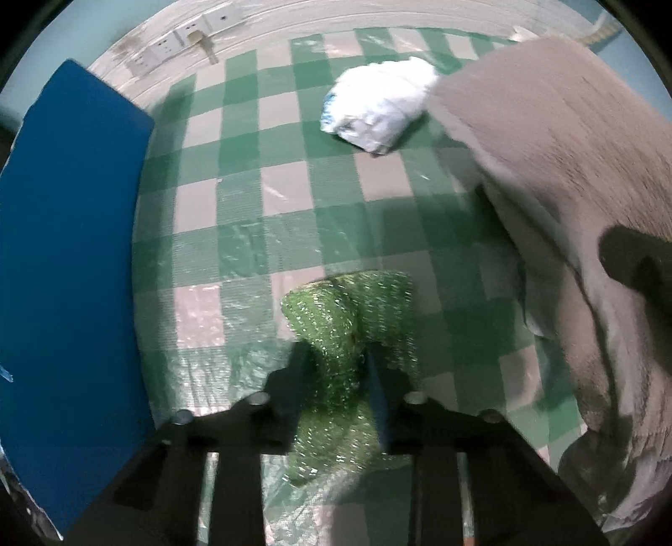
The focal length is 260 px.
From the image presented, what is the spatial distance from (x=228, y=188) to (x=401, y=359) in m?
0.134

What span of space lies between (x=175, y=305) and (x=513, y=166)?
168 mm

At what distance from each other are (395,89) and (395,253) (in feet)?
0.289

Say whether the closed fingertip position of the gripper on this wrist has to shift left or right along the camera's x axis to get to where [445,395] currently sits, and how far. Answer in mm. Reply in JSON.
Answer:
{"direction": "right", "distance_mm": 58}

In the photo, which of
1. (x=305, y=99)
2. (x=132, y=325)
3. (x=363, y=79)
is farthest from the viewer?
(x=305, y=99)

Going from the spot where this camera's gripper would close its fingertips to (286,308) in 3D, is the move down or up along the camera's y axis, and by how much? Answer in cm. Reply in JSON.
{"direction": "up", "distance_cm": 2.3}

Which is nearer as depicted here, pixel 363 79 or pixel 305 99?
pixel 363 79

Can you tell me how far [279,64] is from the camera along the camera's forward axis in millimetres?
145

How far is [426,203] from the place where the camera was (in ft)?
0.444

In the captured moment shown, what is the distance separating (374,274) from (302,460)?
9.8 cm

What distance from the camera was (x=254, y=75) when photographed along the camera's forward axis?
0.146 m

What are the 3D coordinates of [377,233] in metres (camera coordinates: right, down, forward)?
(0.023, -0.026, 0.134)

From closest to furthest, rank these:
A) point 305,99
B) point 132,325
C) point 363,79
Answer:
point 363,79, point 132,325, point 305,99

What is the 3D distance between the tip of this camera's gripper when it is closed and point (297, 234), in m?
0.063

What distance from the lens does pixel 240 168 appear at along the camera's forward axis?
140mm

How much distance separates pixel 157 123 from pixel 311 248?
0.570 ft

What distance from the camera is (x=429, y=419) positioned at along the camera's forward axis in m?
0.066

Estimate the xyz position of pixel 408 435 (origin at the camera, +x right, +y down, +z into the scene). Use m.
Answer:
(0.021, 0.044, 0.063)

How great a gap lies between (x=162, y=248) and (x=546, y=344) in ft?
0.783

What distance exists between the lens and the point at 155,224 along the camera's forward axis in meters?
0.130

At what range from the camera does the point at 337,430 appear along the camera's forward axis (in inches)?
4.14

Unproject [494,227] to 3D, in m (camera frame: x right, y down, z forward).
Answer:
(0.095, -0.033, 0.130)

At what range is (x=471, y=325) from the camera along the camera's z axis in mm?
122

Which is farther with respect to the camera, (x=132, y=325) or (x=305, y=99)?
(x=305, y=99)

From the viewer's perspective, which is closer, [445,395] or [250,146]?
[445,395]

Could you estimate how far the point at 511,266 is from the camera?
0.126 meters

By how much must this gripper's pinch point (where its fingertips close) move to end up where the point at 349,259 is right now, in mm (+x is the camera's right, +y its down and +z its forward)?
(8, -47, 2)
